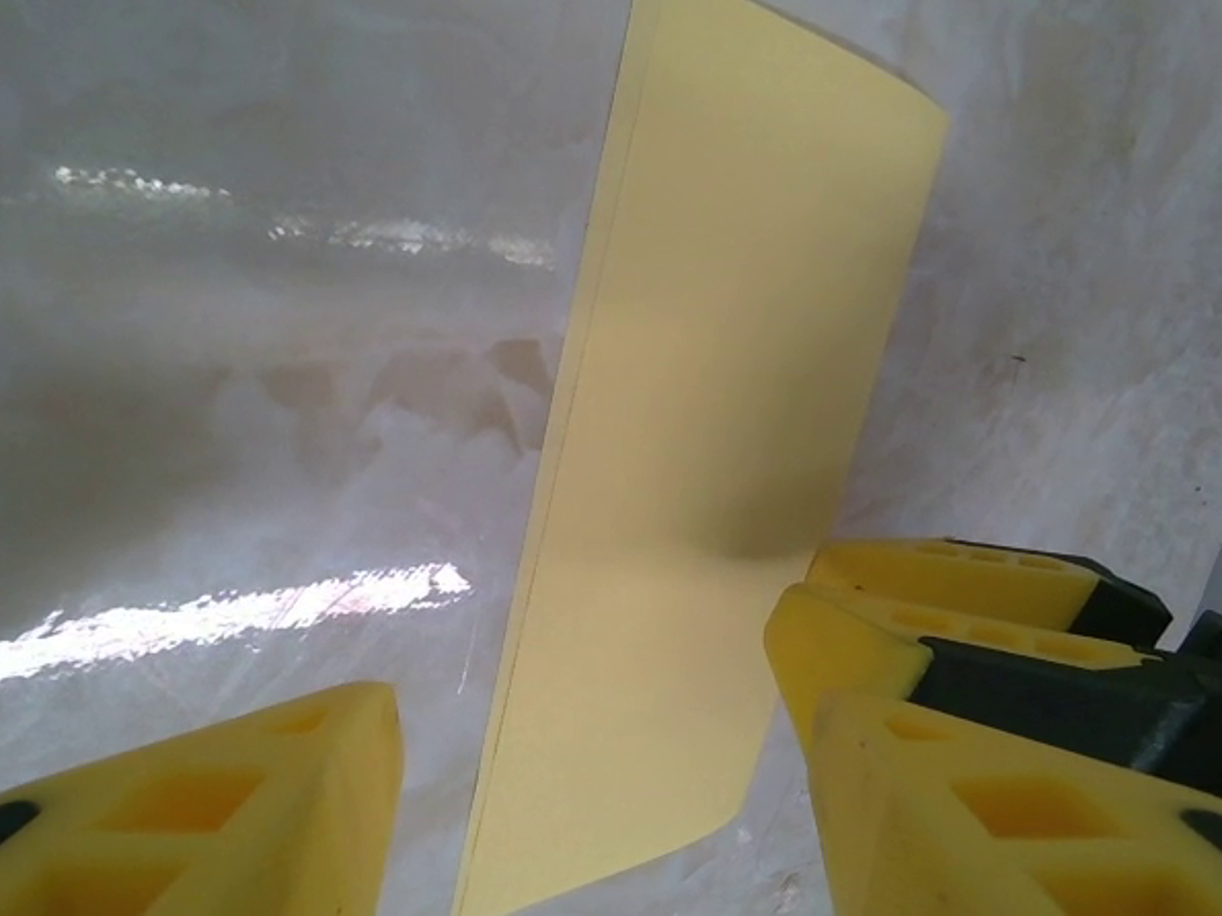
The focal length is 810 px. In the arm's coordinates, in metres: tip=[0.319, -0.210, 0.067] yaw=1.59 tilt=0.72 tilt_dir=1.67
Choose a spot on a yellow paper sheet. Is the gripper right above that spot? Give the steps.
Yellow paper sheet: at (767, 165)
Spot straight below the gripper: (397, 549)
Offset right in the picture ~ 0.081 m
Offset up in the picture ~ 0.055 m
Picture right, in the arm's axes = (cos(yaw), sin(yaw)) = (cos(1.59), sin(1.59)) = (-0.019, 1.000)
Picture up, in the arm's axes = (-sin(yaw), cos(yaw)) = (-1.000, -0.019)
Move = offset right * picture right + offset up * picture up = 0.081 * (-0.019, 1.000) + 0.055 * (-1.000, -0.019) = (-0.057, 0.080) m
Target = tip + move = (0.319, -0.210) + (-0.057, 0.080) = (0.262, -0.130) m
Length of the move = sqrt((-0.057)**2 + 0.080**2) = 0.098 m
Lined up (within 0.02 m)? 0.098 >= 0.02, so no
